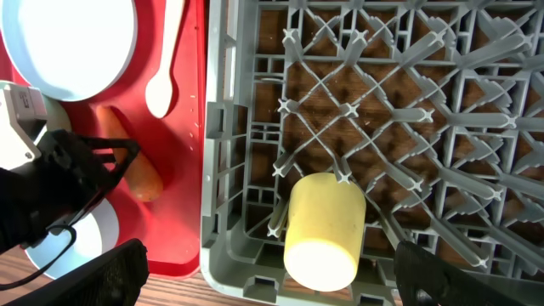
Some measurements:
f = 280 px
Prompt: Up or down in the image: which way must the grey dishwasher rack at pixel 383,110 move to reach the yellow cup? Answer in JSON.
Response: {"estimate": "down"}

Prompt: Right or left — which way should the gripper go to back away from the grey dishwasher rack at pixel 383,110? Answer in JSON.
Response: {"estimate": "left"}

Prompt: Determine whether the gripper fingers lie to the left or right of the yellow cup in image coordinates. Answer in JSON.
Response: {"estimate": "left"}

